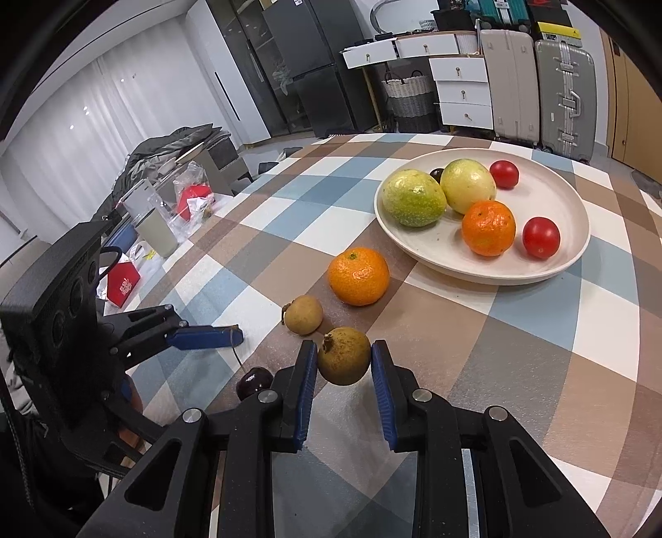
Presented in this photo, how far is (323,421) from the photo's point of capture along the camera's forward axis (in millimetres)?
133

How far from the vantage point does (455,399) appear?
11.8 cm

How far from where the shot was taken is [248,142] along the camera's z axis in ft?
9.396

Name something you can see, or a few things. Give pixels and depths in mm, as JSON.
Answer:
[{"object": "cup", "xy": [159, 236], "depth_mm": 536}, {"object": "brown longan", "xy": [344, 361], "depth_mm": 112}]

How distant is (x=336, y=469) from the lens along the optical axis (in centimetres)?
11.2

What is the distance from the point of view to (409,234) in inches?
7.99

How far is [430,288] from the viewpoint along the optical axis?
0.170 m

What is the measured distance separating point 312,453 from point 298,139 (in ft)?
9.044

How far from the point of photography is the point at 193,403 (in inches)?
6.45

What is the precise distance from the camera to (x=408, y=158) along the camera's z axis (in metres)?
0.310

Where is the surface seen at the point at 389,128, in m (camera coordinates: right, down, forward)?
(0.352, -1.211, 1.653)

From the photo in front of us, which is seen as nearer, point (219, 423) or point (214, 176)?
point (219, 423)

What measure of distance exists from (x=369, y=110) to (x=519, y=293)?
6.862 ft

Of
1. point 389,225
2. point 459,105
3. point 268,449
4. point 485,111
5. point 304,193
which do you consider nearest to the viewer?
point 268,449

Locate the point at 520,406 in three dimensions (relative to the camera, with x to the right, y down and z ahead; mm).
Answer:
(95, 64, 101)

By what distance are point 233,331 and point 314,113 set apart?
2.275 m

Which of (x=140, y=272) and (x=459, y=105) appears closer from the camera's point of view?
(x=140, y=272)

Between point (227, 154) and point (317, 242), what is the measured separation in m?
1.684
